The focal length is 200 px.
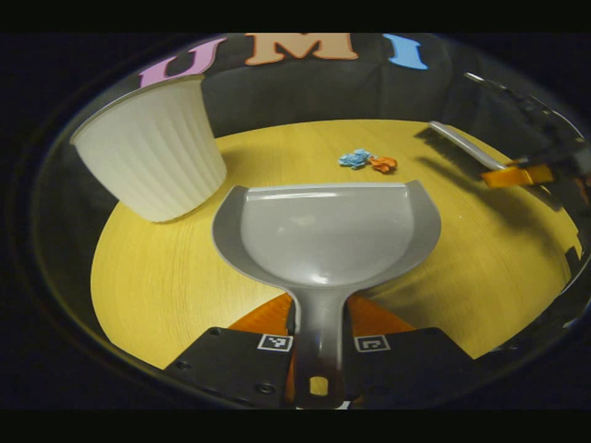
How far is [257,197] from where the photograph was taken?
0.198 meters

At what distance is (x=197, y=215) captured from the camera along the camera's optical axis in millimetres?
228

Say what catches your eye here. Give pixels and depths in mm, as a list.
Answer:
- dustpan [325,234]: 160 mm

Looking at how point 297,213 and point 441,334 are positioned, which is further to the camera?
point 297,213

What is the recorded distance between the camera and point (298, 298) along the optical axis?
4.42 inches

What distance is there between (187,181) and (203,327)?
17.7 centimetres

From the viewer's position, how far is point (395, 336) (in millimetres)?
62

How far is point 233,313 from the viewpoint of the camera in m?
0.138

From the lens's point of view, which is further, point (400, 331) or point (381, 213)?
point (381, 213)

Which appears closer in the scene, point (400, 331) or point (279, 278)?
point (400, 331)

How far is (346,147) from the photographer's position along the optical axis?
0.968ft

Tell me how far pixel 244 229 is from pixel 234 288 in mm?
61

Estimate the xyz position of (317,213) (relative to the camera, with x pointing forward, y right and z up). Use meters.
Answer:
(0.173, 0.019, 0.008)

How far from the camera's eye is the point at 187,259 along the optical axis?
0.182m

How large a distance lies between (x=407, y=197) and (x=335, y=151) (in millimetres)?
167

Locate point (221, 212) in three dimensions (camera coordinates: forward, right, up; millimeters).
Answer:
(170, -68, 9)

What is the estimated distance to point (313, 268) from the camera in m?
0.145

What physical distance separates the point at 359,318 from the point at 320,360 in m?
0.036
